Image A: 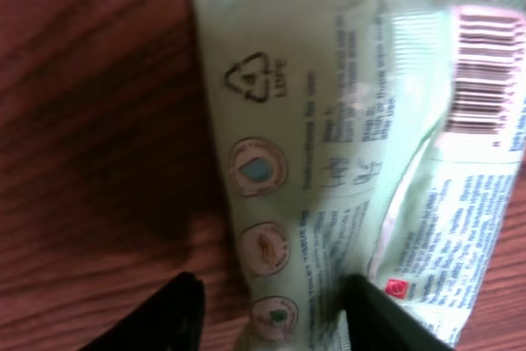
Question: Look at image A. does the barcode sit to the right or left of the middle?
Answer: right

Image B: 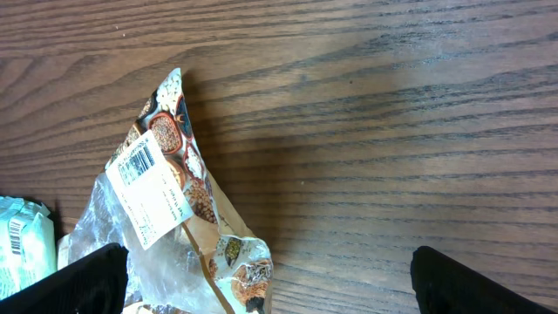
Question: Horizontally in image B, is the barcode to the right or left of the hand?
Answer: left

